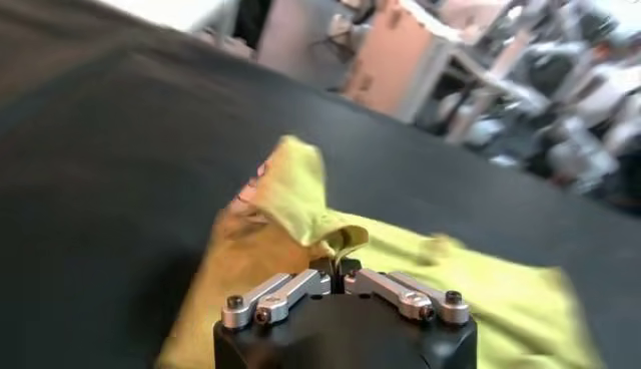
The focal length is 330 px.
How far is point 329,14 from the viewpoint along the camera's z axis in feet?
14.633

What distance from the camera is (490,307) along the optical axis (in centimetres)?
31.7

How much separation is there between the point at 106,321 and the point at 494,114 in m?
2.455

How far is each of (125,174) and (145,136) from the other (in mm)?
62

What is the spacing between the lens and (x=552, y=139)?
199.5 cm

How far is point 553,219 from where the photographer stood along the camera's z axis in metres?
0.612

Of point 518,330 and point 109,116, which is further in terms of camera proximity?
point 109,116

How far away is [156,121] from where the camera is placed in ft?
1.236

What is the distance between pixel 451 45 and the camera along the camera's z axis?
3.775 ft

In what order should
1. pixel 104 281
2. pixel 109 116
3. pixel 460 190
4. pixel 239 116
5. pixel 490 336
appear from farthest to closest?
1. pixel 460 190
2. pixel 239 116
3. pixel 109 116
4. pixel 490 336
5. pixel 104 281

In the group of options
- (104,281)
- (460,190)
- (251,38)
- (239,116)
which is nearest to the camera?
(104,281)

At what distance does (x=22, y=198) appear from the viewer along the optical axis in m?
0.253

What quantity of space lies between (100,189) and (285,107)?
11.64 inches

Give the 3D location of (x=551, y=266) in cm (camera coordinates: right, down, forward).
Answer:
(34.5, 12.0, 48.9)

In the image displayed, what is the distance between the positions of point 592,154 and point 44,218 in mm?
2178

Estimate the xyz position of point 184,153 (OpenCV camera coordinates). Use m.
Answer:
(-0.148, -0.035, 0.358)

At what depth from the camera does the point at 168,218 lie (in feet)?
0.960

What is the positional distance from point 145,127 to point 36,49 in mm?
173

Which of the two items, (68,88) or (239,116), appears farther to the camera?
(239,116)

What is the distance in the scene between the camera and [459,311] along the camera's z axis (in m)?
0.156

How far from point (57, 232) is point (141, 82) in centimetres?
24.2

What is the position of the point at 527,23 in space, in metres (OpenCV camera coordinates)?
(1.584, -1.242, 2.502)
